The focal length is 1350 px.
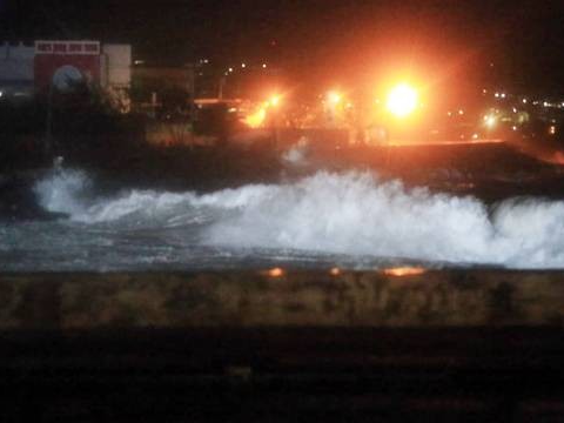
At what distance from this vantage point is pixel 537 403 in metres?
9.07

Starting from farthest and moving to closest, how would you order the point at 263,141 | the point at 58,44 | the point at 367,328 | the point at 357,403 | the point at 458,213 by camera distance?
the point at 263,141 > the point at 58,44 > the point at 458,213 > the point at 367,328 > the point at 357,403

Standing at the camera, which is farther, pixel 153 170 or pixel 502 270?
pixel 153 170

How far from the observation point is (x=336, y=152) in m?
44.7

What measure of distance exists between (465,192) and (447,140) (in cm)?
2339

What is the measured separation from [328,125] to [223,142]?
12081mm

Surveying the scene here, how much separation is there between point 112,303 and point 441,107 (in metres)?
61.4

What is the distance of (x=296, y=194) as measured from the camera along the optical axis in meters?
34.2

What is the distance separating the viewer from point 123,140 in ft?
168

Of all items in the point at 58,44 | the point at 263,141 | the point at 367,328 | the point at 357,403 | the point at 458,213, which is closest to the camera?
the point at 357,403

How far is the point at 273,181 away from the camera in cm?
4101

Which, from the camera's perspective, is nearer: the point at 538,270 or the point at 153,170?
the point at 538,270

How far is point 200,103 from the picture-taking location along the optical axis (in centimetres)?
6843

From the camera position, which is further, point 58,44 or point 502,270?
point 58,44

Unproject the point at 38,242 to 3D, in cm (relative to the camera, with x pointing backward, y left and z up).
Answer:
(-2876, 517, -66)

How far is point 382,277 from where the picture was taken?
1105 centimetres

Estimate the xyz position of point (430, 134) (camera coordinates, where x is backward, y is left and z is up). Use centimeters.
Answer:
(-5771, -634, 328)

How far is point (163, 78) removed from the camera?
7896 centimetres

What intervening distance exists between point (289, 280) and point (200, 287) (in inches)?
28.8

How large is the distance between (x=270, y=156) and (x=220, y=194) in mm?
9412

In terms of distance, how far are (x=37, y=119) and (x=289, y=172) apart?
1317 centimetres

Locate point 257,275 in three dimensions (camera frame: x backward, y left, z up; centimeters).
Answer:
(-1112, 20, -53)

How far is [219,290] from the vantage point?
1106 cm
